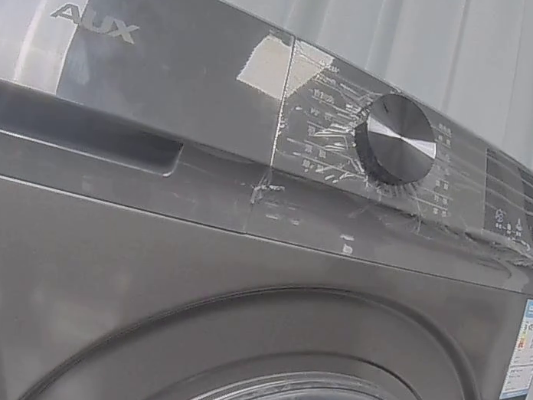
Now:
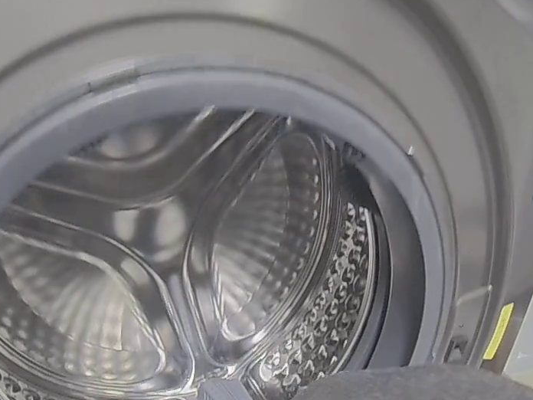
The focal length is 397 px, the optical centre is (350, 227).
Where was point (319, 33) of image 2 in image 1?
[329, 349]
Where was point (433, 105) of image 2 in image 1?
[413, 366]
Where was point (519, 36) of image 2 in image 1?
[483, 295]
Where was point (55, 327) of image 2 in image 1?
out of view
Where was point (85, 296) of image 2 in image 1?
out of view
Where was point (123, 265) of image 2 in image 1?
out of view
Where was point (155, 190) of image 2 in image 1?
hidden
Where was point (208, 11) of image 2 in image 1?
[256, 357]
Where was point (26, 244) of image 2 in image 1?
out of view
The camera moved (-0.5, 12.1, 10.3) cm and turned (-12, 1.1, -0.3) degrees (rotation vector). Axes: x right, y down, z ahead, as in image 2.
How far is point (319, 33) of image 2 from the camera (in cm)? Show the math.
Same point in image 1: (329, 349)
Lens distortion: too large to triangulate
Depth by eye ≈ 18.1 cm
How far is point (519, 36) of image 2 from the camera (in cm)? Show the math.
Same point in image 1: (483, 295)
Lens distortion: too large to triangulate
Depth by eye ≈ 24.7 cm
